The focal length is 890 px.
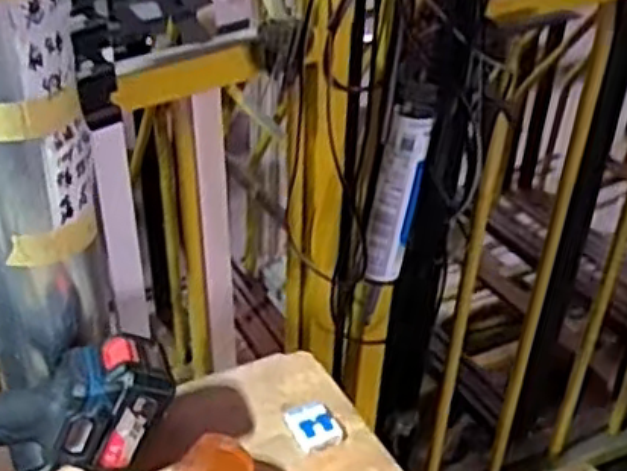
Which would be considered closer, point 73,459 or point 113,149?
point 73,459

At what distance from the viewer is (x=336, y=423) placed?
2.712 ft

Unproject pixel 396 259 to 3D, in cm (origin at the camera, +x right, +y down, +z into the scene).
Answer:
(9.7, 3.1, 113.2)

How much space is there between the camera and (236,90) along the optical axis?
1.55 metres

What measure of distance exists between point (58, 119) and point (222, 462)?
0.31 m

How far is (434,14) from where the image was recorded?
995mm

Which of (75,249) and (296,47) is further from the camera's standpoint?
(296,47)

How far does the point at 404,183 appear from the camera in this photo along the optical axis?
1.07 m

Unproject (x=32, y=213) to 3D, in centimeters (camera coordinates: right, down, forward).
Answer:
(-22.6, -1.9, 69.3)

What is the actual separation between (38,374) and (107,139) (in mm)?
310

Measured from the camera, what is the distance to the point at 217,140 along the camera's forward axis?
1134 millimetres

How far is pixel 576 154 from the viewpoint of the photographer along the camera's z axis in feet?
4.40

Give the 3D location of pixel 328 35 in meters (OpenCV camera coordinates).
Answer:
(0.011, -0.210, 0.986)

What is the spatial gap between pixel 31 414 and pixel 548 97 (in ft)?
6.16

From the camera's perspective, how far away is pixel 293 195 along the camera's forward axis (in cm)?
112.0

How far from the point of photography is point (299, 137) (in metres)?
1.07

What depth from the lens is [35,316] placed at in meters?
0.77

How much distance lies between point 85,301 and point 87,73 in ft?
0.71

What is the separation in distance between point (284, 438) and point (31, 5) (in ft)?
1.43

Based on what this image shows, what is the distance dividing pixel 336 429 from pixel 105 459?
21.4 centimetres
